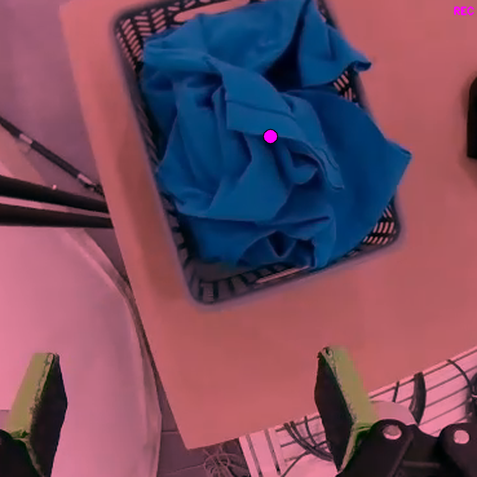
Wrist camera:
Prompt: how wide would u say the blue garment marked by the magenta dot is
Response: Around 20.5 centimeters.

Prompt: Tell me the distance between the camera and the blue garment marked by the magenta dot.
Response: Around 37.6 centimeters.

